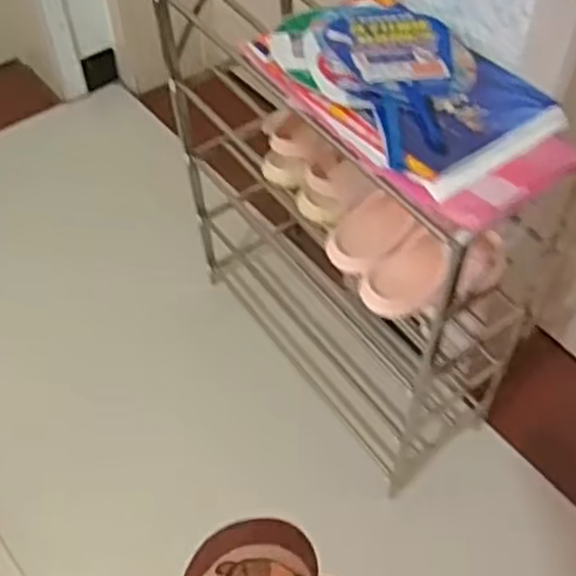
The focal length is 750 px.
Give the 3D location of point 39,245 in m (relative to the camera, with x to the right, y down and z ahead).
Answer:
(-0.707, -0.121, 2.222)

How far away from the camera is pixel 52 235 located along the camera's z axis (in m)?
2.240

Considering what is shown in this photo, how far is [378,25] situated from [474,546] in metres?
0.937

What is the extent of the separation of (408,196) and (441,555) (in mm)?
853

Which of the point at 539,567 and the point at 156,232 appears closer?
the point at 539,567

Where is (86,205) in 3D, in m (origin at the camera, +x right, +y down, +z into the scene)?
(-0.588, -0.241, 2.270)

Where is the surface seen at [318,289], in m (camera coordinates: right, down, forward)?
(0.064, 0.002, 1.531)

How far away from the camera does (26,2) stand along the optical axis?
2130mm

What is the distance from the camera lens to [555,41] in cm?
89.3

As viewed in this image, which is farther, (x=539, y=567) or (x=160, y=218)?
(x=160, y=218)

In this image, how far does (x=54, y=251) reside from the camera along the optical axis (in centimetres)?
225.3

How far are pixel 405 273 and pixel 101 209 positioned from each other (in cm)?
154.8

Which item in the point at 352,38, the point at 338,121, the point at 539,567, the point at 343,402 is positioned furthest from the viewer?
the point at 343,402

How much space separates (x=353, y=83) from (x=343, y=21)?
0.139 meters

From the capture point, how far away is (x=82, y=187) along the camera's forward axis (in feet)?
7.376

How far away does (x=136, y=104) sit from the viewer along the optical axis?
7.160ft

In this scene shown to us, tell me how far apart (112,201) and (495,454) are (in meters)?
1.393

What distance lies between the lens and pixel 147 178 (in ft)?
7.501

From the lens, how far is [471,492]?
4.640 ft

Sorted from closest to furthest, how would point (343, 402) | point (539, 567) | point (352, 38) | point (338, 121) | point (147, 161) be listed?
point (338, 121)
point (352, 38)
point (539, 567)
point (343, 402)
point (147, 161)

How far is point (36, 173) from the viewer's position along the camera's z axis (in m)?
2.179

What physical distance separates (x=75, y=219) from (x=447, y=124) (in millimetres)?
1603

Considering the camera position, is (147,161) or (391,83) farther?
(147,161)
